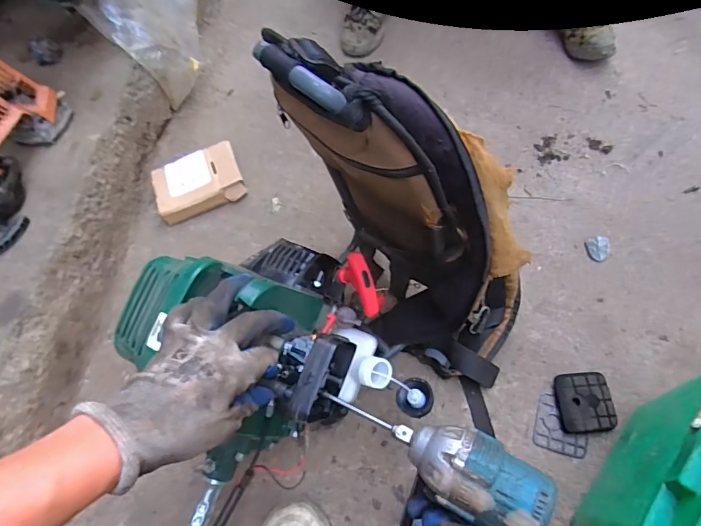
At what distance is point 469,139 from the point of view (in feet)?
1.277

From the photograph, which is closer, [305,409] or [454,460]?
[454,460]

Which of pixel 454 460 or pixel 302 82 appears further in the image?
pixel 454 460

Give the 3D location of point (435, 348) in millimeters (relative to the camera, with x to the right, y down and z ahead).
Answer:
(123, 123, 637)

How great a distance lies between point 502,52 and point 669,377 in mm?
757

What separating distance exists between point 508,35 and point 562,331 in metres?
0.731

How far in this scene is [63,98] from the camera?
86.9cm

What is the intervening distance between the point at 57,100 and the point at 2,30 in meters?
0.344

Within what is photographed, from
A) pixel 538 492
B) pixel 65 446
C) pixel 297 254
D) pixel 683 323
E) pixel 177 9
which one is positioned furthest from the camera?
pixel 177 9

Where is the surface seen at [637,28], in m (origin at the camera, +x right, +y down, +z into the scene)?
(0.656, -0.535, 0.967)

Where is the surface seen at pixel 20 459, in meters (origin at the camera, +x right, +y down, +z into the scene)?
(-0.203, 0.122, 0.302)

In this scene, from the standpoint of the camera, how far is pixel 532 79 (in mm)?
943

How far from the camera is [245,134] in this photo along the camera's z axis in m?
0.968

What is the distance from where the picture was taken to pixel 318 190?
85.8 centimetres

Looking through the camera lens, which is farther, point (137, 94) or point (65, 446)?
point (137, 94)

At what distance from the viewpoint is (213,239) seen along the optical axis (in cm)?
84.5

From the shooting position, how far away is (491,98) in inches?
36.39

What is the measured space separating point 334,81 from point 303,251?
0.746ft

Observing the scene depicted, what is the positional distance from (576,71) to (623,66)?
0.103 m

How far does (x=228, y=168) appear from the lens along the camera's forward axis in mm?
869

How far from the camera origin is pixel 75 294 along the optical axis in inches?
29.02

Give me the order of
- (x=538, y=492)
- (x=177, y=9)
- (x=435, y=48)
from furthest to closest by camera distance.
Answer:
1. (x=435, y=48)
2. (x=177, y=9)
3. (x=538, y=492)

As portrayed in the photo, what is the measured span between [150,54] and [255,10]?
14.99 inches
